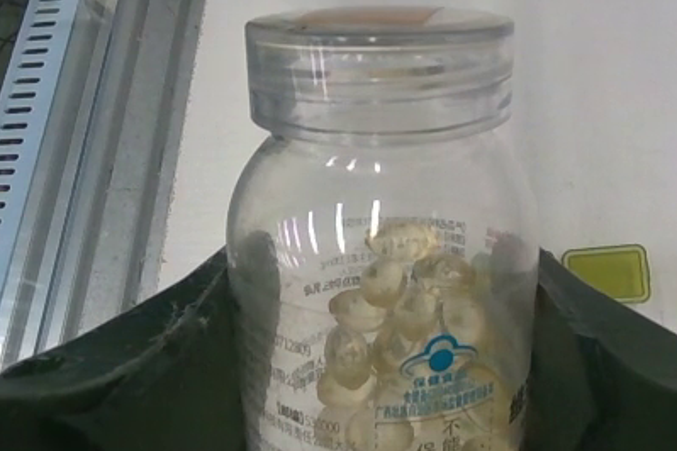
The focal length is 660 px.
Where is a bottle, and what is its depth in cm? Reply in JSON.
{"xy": [384, 222], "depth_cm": 8.4}
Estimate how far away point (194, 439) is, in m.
0.09
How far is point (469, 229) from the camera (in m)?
0.09
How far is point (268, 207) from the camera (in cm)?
8.9
